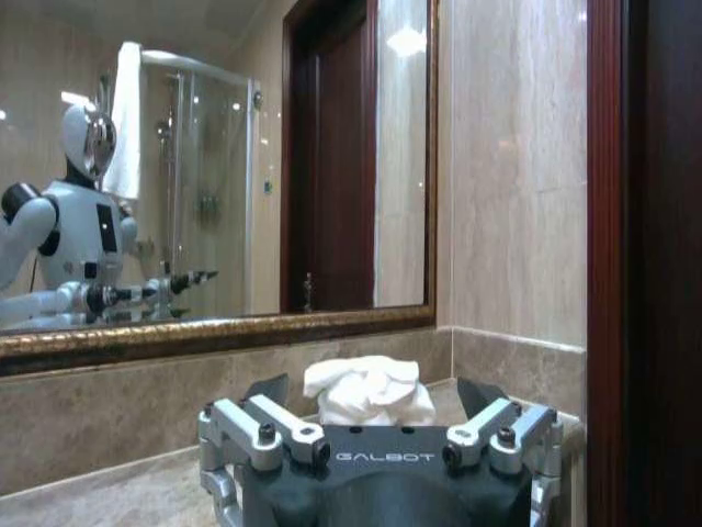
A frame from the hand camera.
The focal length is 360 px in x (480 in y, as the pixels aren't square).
Input: Is the towel at column 363, row 391 at less than 0.39 m from the camera? True or false?
Output: False
Input: If I drew a straight line from the towel at column 363, row 391 to pixel column 381, row 335, how long would it be?
Output: About 0.230 m
Input: Checking: how far is pixel column 320, row 78 from my camera right now?
Output: About 1.787 m
Input: Depth to pixel column 36, row 435, please.
Output: About 0.480 m
Input: What is the direct line distance between pixel column 389, row 182 and pixel column 36, row 435?
Output: About 1.023 m
Input: Compare the depth of pixel column 143, row 388 and pixel column 388, row 236. Which is farther?
Output: Pixel column 388, row 236
